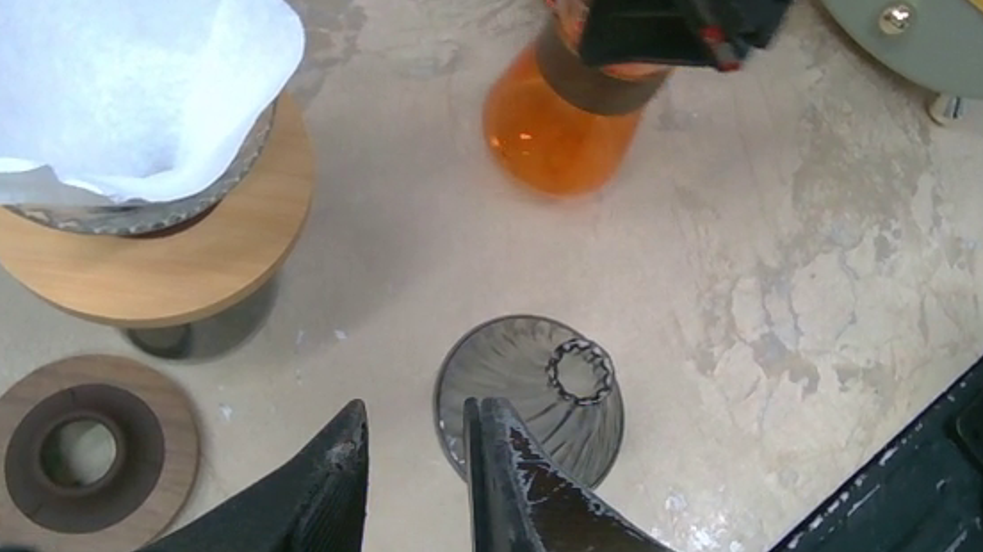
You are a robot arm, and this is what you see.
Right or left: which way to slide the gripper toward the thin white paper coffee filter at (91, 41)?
left
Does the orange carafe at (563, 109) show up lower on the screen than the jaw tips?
no
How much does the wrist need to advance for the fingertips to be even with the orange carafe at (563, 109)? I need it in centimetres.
25.4 centimetres
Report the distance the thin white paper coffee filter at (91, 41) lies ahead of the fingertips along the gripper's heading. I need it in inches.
5.4 inches
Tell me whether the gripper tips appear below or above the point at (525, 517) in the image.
above
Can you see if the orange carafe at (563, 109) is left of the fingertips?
no
